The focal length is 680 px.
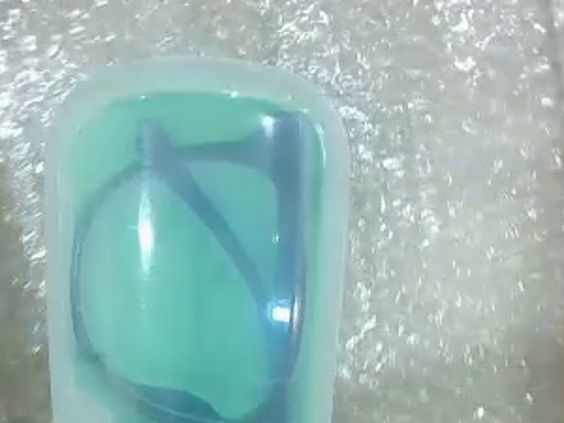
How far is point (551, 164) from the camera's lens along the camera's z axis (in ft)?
0.690

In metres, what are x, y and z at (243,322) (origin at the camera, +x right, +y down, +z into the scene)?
(-0.007, 0.021, 0.124)

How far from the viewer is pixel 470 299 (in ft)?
0.698

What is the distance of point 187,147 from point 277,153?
17 mm

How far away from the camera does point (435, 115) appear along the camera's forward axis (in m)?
0.206

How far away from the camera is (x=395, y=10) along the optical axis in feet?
0.663

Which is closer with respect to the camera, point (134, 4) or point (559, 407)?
point (134, 4)

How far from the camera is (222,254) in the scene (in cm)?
12.4

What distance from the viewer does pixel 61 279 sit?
4.89 inches

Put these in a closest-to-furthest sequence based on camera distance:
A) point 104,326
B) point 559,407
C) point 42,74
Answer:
point 104,326
point 42,74
point 559,407

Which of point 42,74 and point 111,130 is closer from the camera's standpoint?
point 111,130

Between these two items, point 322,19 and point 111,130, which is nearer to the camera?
point 111,130

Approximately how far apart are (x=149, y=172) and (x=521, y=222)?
0.136 metres

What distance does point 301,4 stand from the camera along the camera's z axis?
0.200 meters

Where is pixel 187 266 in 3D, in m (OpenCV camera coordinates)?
(-0.018, 0.010, 0.123)

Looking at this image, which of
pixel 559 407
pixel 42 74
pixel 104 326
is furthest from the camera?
pixel 559 407

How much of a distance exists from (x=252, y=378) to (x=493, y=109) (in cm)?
12.8

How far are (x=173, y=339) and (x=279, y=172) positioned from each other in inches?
1.46

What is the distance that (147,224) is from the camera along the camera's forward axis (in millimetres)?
123

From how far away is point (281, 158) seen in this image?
127mm

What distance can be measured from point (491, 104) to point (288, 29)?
68mm

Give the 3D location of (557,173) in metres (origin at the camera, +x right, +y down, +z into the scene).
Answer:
(0.091, -0.014, 0.210)
